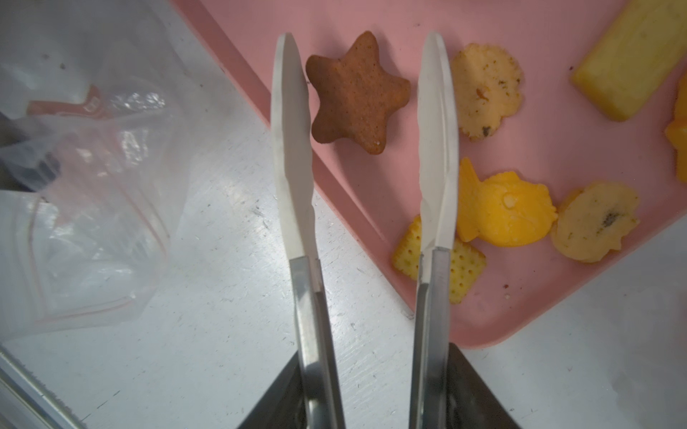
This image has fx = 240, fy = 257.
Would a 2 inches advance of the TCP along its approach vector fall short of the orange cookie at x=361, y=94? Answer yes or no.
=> Yes.
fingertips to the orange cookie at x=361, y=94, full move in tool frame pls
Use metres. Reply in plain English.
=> In the end effector's own frame, reaching the orange cookie at x=361, y=94 takes a move of 0.003 metres to the left, 0.087 metres up and 0.076 metres forward.
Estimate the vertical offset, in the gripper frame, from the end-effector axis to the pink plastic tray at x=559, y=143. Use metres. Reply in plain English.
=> The gripper's vertical error to the pink plastic tray at x=559, y=143, expressed in its own frame, is 0.065 metres up.
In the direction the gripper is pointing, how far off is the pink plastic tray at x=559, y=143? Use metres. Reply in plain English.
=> Depth-wise, along the approach, the pink plastic tray at x=559, y=143 lies in front of the fingers by 0.077 metres.
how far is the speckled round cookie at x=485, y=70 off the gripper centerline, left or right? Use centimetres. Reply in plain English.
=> The sideways correction needed to align the end effector with the speckled round cookie at x=485, y=70 is 6.1 centimetres to the right.
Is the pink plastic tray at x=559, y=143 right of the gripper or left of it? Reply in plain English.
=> With respect to the fingers, the pink plastic tray at x=559, y=143 is located on the right.
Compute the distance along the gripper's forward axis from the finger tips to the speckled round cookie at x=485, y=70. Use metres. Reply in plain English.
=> Moving straight along its axis, the tool tip reaches the level of the speckled round cookie at x=485, y=70 after 0.083 metres.
